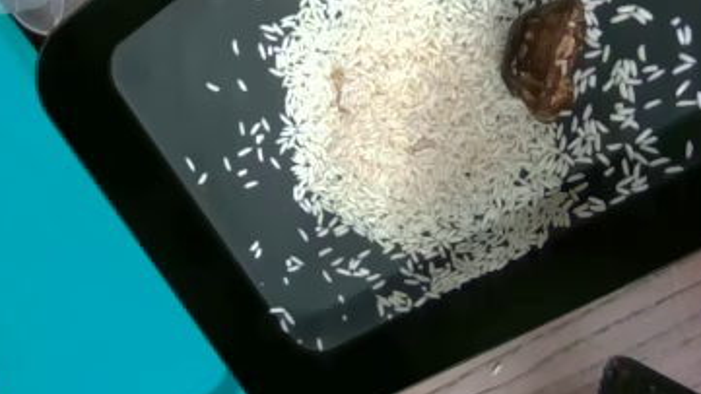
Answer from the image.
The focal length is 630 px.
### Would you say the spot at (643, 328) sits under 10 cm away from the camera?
No

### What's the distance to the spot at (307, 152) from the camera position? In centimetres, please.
That's 26.3 cm.

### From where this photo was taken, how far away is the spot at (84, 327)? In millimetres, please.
Maybe 301 mm.

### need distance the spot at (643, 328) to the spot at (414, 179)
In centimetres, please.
About 11.4 cm apart.

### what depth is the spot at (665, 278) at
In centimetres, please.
26.8 cm, roughly.

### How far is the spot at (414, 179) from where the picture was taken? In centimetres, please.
Around 26.1 cm.

